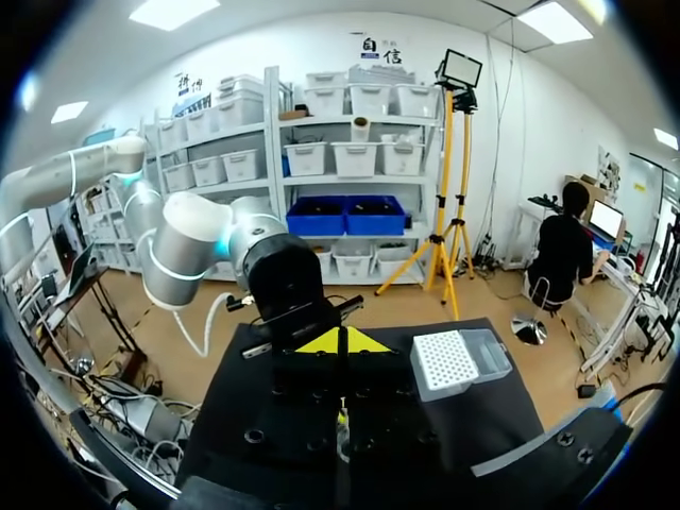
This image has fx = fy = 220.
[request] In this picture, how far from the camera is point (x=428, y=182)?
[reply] The estimated depth of point (x=428, y=182) from the camera is 145.4 centimeters.
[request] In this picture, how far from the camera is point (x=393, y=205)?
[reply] The estimated depth of point (x=393, y=205) from the camera is 186.1 centimeters.
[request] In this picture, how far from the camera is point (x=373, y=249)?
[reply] The estimated depth of point (x=373, y=249) from the camera is 186.6 centimeters.
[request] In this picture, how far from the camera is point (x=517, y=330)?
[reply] The estimated depth of point (x=517, y=330) from the camera is 129.2 centimeters.
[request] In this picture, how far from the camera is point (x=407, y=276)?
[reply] The estimated depth of point (x=407, y=276) from the camera is 188.7 centimeters.
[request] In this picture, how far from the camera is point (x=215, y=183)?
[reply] The estimated depth of point (x=215, y=183) from the camera is 156.0 centimeters.
